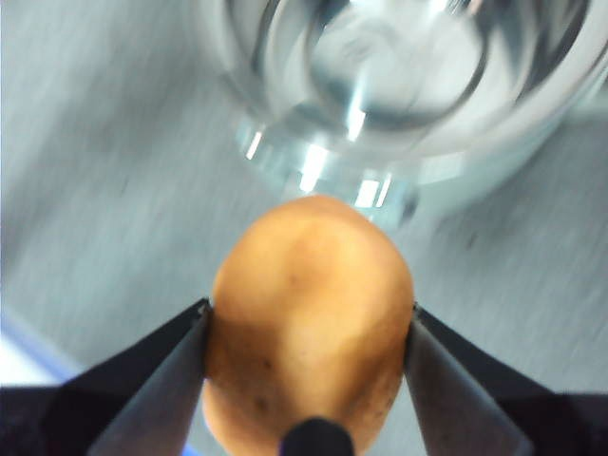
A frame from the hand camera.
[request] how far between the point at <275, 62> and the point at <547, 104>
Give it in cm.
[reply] That's roughly 17.8cm.
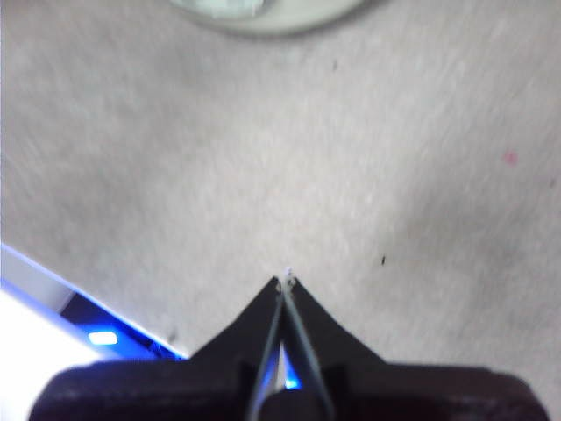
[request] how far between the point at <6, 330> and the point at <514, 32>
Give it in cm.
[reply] That's roughly 47.0cm.
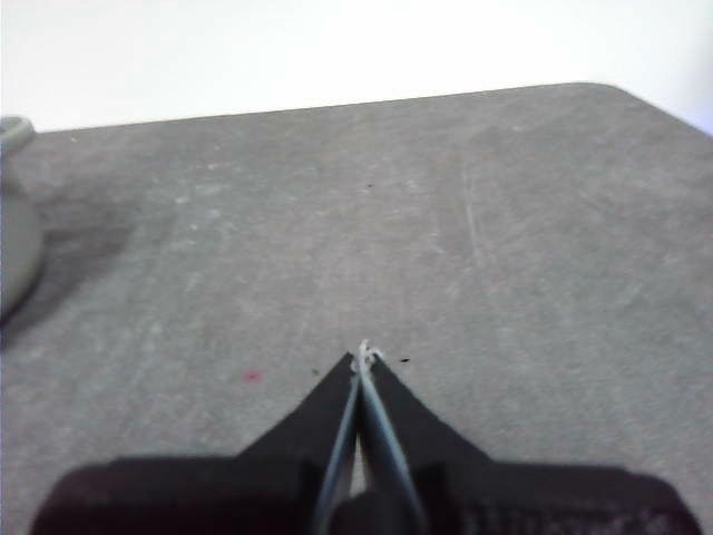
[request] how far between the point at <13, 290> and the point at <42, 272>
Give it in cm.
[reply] That's roughly 7.0cm.
